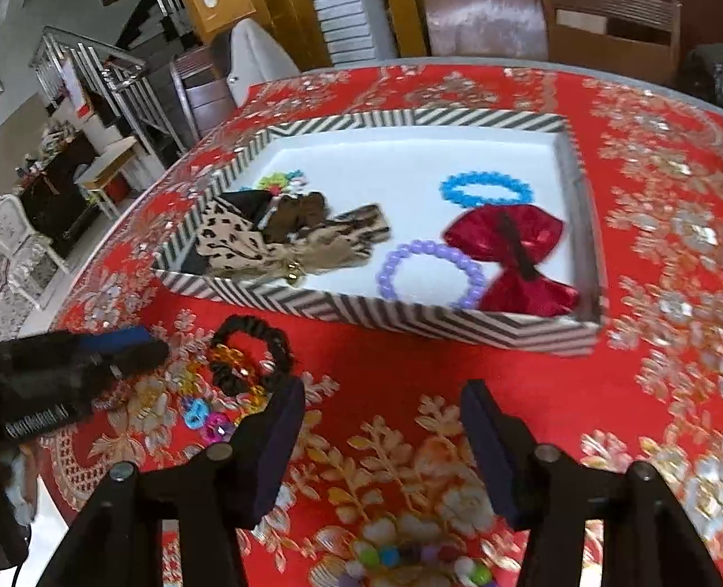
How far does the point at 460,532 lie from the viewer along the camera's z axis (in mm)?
131

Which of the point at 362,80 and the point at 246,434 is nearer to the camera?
the point at 246,434

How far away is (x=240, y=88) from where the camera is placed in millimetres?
918

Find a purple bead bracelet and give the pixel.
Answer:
[432,276]

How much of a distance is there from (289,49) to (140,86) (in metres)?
1.41

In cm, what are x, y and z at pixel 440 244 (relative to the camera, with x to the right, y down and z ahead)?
(5.3, -3.3, 23.0)

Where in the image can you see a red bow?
(514, 247)

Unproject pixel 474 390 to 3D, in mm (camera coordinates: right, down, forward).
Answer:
(36, 31, 105)

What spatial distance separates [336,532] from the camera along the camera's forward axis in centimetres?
14.6

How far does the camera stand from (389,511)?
0.15 meters

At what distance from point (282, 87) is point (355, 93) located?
0.21 m

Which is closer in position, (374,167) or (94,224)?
(374,167)

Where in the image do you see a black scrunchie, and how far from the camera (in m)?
[250, 344], 0.232 m

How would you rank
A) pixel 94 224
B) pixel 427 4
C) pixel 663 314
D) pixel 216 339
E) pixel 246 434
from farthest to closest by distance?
pixel 94 224 → pixel 427 4 → pixel 216 339 → pixel 663 314 → pixel 246 434

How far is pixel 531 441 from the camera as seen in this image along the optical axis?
3.08 inches

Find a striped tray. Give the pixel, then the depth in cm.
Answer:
(372, 307), 18.6 cm

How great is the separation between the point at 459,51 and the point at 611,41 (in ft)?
1.47

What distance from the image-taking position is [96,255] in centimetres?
40.9

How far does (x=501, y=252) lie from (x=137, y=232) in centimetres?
44.2

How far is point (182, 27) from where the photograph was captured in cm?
245.1

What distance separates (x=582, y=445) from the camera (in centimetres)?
13.7

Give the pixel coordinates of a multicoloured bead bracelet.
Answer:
(423, 582)
